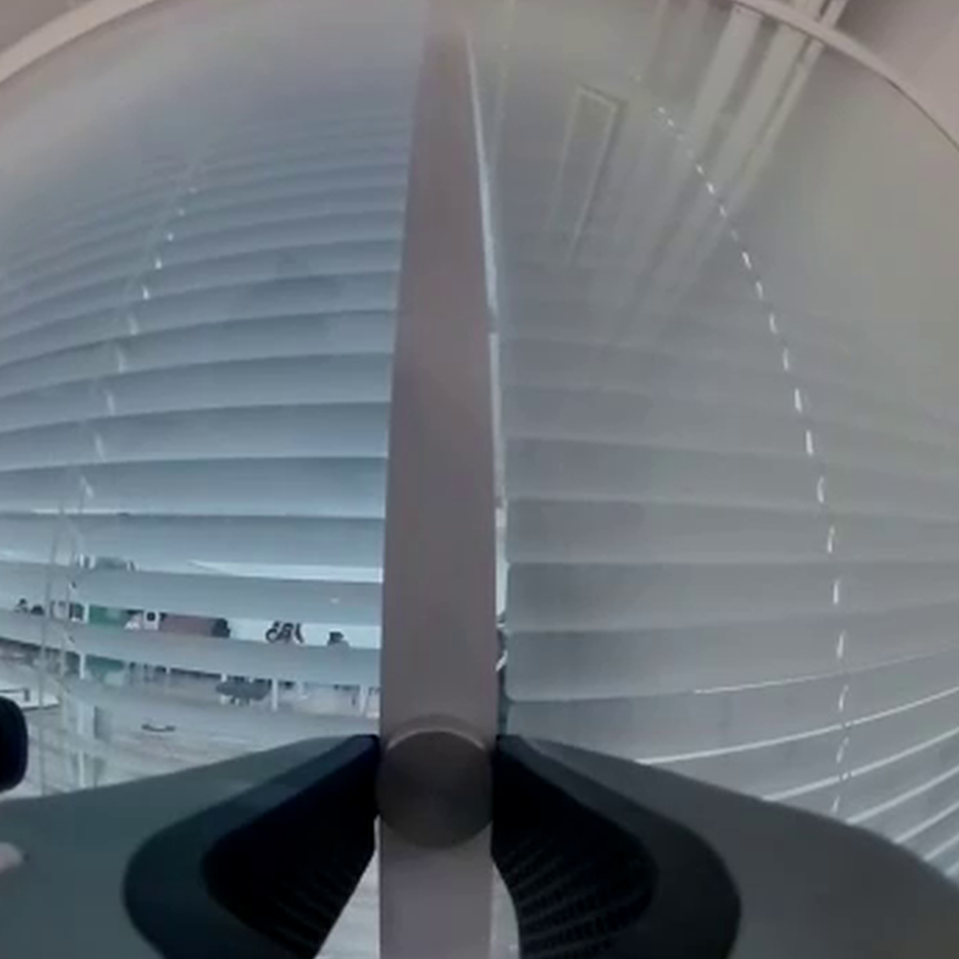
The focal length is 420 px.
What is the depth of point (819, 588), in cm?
14.5
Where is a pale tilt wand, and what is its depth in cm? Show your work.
Position in the image: (436, 525)
Edge pixels: (384, 608), (495, 611)
Span in pixels = sqrt((495 - 384)^2 + (611 - 608)^2) = 111 px
Physical span: about 2.8 cm
Distance = focal length * physical span / span in pixels = 420 * 2.8 / 111 = 10.6 cm
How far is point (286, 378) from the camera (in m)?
0.176
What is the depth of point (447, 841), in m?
0.096
